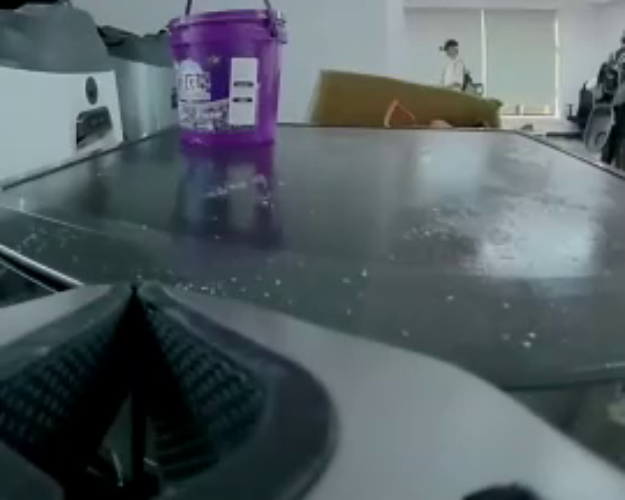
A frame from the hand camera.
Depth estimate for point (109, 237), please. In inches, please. Approx. 6.5 inches.
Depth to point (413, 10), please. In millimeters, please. Approx. 5058 millimeters.
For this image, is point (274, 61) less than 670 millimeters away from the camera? Yes.
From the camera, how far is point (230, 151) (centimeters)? Approx. 39.3 centimeters.
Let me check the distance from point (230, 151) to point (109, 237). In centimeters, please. Approx. 25.3 centimeters.
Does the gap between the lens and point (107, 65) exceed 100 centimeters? No.
